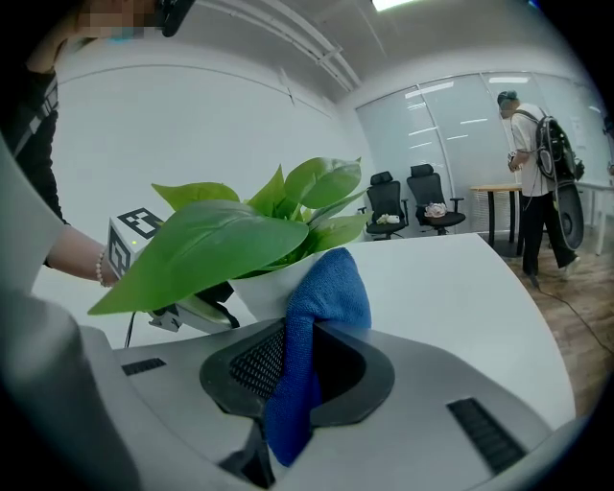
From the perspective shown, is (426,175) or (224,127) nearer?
(224,127)

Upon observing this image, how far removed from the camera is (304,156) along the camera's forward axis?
117.0 centimetres

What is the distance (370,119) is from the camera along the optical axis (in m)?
1.708

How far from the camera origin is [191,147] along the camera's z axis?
0.540 metres

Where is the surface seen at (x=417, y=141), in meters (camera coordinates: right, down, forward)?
(1.577, -1.474, 1.487)

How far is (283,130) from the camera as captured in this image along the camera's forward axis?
100.2cm

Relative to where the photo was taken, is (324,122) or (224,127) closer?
(224,127)

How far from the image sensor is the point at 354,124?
1.860m

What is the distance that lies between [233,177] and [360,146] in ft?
7.027

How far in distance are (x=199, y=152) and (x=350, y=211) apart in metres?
1.655

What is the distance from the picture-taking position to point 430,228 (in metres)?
1.694

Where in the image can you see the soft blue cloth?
[326,288]

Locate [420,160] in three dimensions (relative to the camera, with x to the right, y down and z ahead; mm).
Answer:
(1630, -1212, 1577)

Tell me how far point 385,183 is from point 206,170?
7.133ft

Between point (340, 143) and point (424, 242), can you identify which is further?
point (340, 143)

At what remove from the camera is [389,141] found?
5.619ft

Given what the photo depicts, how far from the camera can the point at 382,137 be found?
68.71 inches

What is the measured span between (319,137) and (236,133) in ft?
3.295
